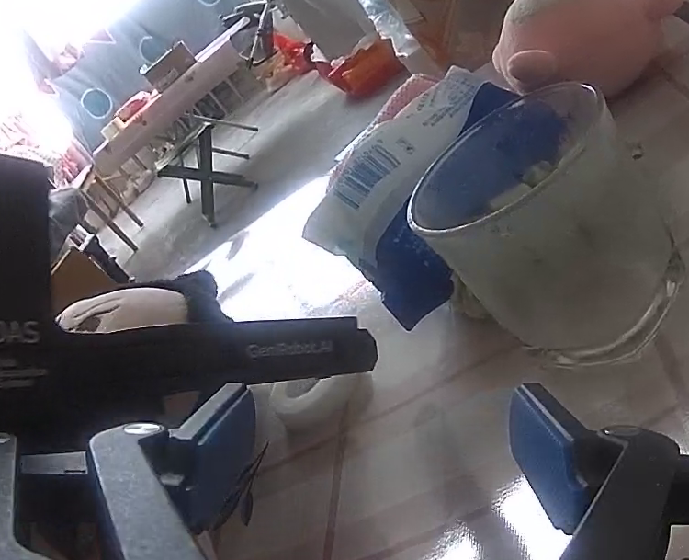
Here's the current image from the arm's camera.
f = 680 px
Has the spot at pixel (x=157, y=36) got more than 70 inches of space between it and the camera? Answer in JSON.
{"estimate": true}

Check which of the spot at pixel (x=433, y=540) and the spot at pixel (x=400, y=274) is farther from the camera. Answer in JSON.
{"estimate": "spot at pixel (x=400, y=274)"}

Which is more close to camera, the spot at pixel (x=170, y=134) or the spot at pixel (x=47, y=417)? Answer in JSON.
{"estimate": "spot at pixel (x=47, y=417)"}

How distant is the spot at pixel (x=649, y=276) from the spot at pixel (x=371, y=360)? Answer in inches. Answer in JSON.
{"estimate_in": 4.1}

